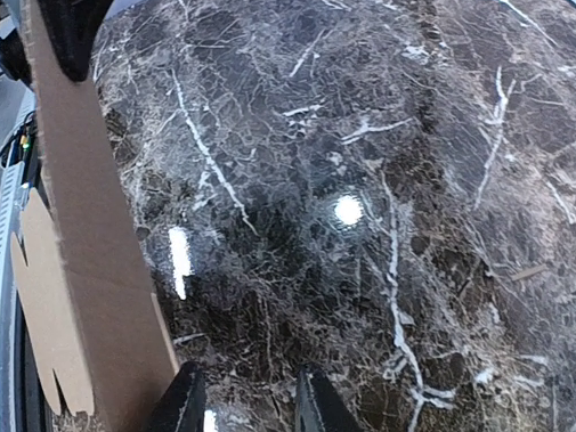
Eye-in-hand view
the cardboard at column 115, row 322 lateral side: Left
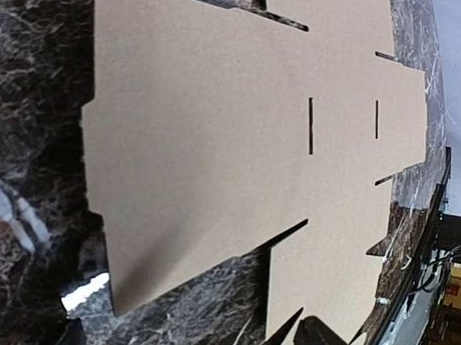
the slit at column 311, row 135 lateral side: Right
